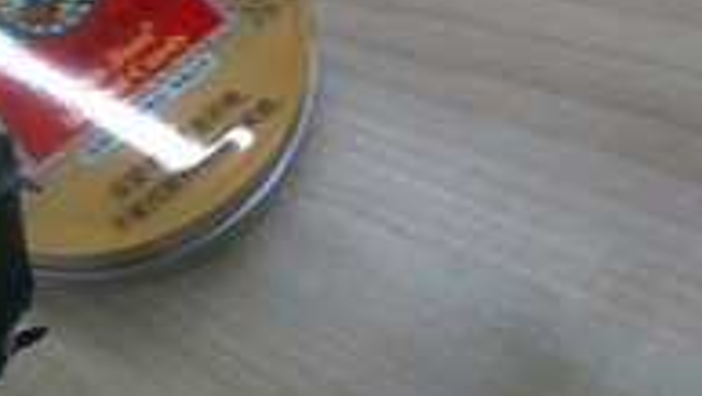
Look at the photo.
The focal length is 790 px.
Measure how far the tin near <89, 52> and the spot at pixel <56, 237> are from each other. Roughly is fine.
roughly 3 cm
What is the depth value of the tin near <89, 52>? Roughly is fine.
Depth: 12 cm.
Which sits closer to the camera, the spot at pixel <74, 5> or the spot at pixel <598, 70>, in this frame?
The spot at pixel <74, 5> is in front.
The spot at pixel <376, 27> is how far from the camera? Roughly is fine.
15 cm or so.
